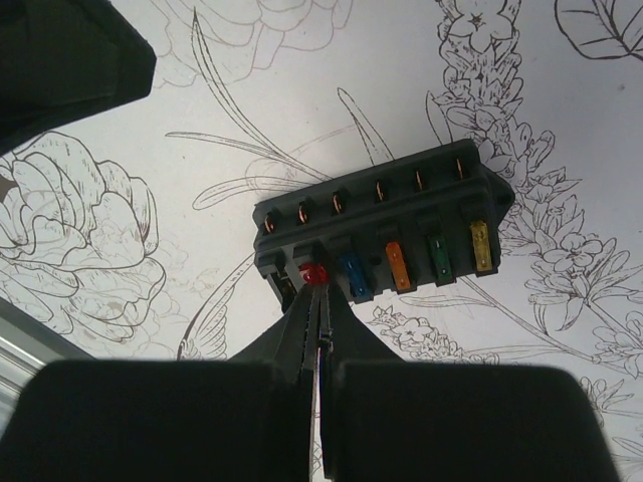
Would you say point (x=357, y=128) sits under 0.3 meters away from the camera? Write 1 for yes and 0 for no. 1
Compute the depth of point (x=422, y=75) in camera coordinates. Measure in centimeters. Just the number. 14.0
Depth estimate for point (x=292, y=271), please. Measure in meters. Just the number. 0.157
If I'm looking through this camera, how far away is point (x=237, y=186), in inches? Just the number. 6.7
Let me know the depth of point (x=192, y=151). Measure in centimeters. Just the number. 16.4
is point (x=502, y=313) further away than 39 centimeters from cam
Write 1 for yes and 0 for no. 0
